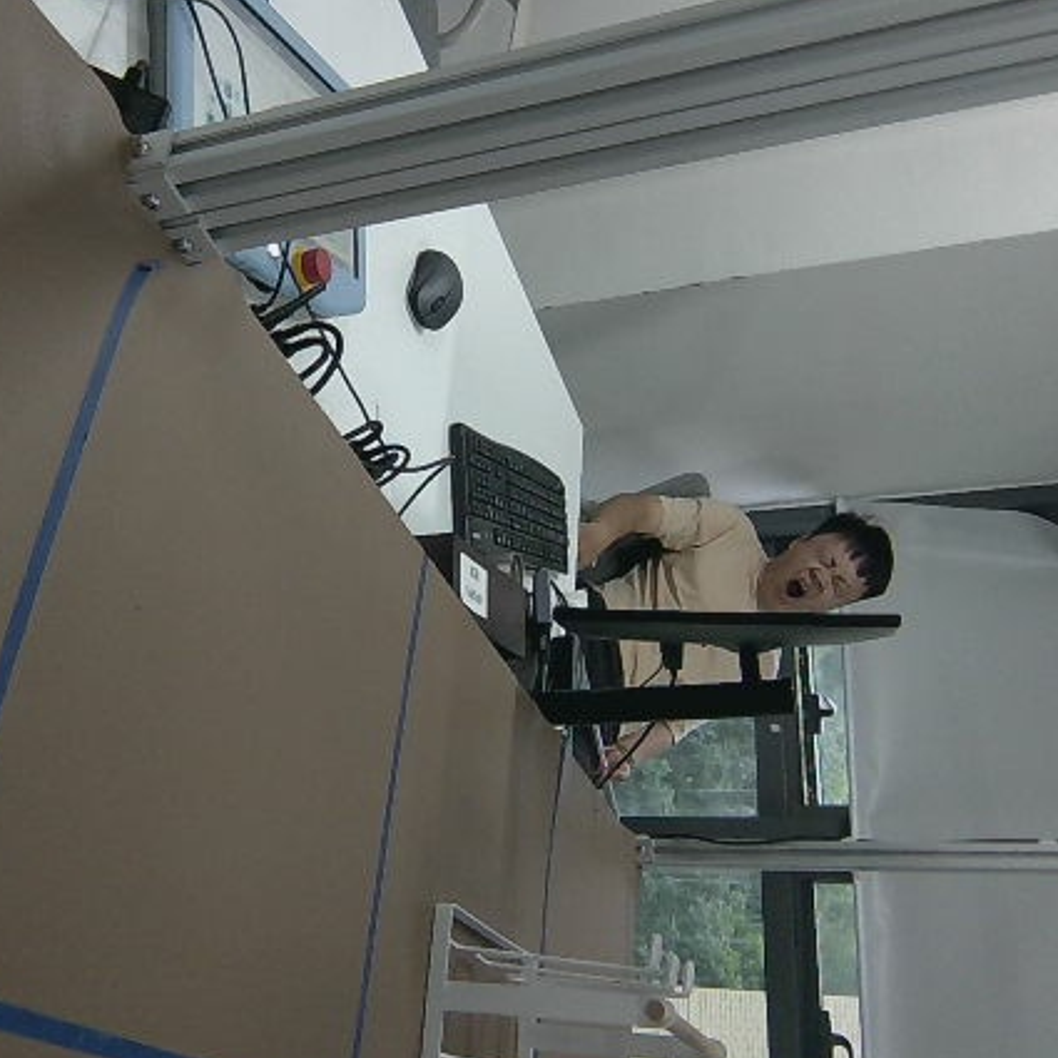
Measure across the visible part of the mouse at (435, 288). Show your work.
True size ~ 8.5 cm
Opposite edges: (435, 252), (435, 329)
Apparent size = 329 - 252 = 77 px
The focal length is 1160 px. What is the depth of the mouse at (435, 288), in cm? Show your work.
Distance = focal length * true size / apparent size = 1160 * 8.5 / 77 = 128.1 cm
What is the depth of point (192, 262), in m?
0.619
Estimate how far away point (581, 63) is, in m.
0.489
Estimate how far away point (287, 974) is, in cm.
65.7
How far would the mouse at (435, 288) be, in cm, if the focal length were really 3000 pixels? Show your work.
Distance = focal length * true size / apparent size = 3000 * 8.5 / 77 = 331.2 cm
